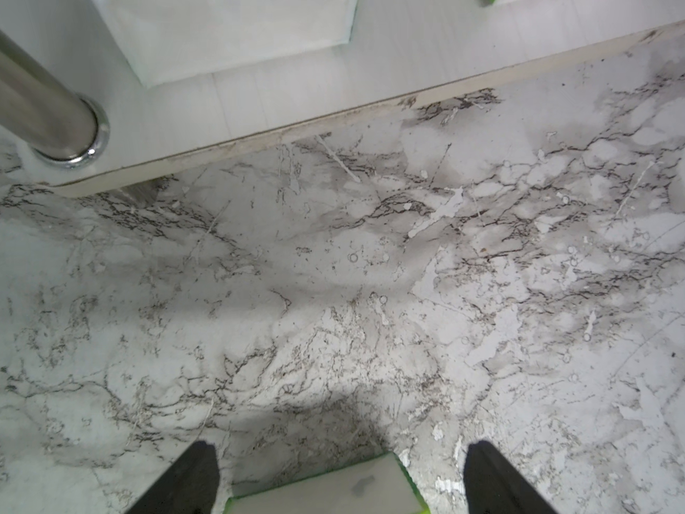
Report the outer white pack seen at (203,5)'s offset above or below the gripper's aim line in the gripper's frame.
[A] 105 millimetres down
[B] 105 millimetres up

B

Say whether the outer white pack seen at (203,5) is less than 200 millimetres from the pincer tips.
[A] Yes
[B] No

A

